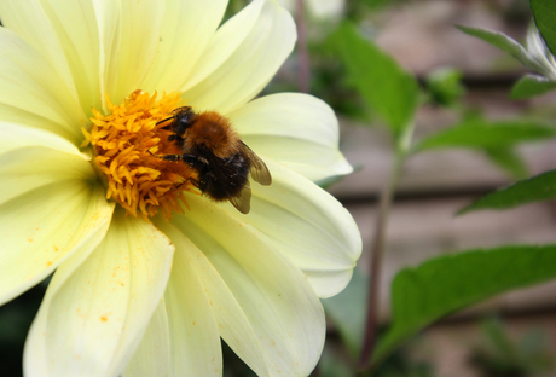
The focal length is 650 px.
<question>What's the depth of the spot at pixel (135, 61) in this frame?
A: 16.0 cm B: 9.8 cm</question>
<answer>B</answer>
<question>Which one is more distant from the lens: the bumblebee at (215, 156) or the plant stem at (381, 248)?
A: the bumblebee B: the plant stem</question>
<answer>B</answer>
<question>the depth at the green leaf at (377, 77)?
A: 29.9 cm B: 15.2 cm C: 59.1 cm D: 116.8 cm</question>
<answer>B</answer>
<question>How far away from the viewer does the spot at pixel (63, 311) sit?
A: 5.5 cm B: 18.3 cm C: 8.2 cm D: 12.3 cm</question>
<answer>C</answer>
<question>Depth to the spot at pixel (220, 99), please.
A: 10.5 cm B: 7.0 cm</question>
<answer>A</answer>
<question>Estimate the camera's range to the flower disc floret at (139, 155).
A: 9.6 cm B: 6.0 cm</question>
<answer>A</answer>
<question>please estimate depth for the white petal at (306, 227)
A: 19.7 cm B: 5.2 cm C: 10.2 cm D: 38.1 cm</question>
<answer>C</answer>
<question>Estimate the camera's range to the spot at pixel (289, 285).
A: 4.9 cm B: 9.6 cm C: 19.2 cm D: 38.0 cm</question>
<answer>B</answer>
